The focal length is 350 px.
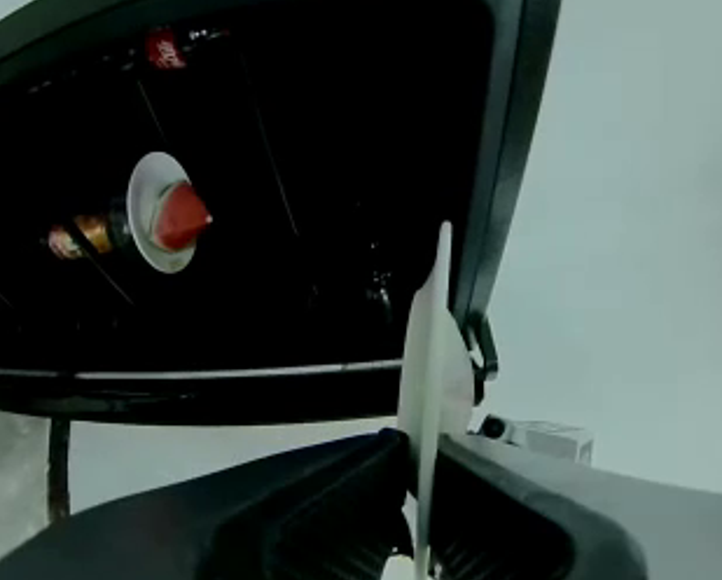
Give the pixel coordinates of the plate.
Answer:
[431, 351]

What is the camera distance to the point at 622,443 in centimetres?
63.7

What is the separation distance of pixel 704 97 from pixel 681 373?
661 millimetres

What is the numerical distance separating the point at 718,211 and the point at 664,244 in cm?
29.3

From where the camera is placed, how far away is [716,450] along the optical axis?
585 mm

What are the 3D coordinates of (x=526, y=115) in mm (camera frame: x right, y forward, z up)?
(86, 161, 93)

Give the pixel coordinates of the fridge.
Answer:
[353,57]

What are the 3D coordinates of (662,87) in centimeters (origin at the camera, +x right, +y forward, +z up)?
(59.8, 49.1, 40.7)

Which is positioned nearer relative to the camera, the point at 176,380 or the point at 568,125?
the point at 176,380

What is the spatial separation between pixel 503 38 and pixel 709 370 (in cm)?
102.1

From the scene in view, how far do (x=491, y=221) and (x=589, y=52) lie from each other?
52.8 cm

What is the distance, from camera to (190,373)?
403 mm

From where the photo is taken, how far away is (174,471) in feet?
2.30

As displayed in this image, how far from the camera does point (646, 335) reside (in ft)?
2.29

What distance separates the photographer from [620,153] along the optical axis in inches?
26.03

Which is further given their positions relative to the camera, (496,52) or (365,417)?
(365,417)

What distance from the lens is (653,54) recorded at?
1.422 ft

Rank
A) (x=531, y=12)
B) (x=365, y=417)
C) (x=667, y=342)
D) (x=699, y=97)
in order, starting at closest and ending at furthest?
(x=531, y=12) → (x=365, y=417) → (x=699, y=97) → (x=667, y=342)

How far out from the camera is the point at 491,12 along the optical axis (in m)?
0.12
